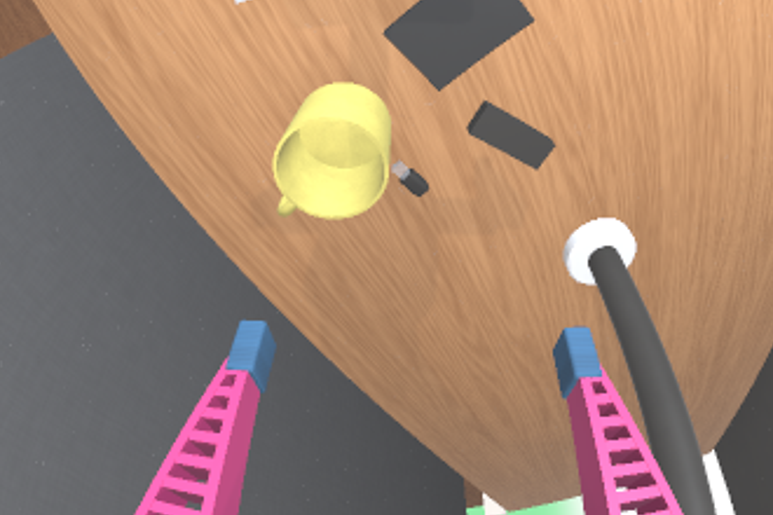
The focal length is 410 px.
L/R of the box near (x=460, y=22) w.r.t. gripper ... right
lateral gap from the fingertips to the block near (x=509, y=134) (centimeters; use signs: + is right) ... 7.9
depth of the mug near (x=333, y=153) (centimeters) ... 36.6
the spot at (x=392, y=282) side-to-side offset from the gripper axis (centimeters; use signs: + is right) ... -3.5
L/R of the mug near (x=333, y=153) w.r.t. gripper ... left
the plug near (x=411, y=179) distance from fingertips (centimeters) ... 27.9
